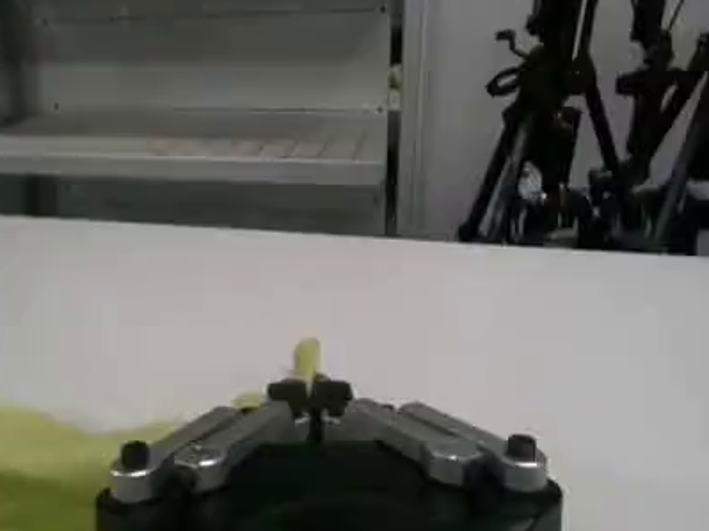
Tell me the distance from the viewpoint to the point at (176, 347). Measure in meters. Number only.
0.358
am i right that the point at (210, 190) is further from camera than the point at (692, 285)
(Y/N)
Y.
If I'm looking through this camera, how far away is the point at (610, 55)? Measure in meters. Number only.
1.273
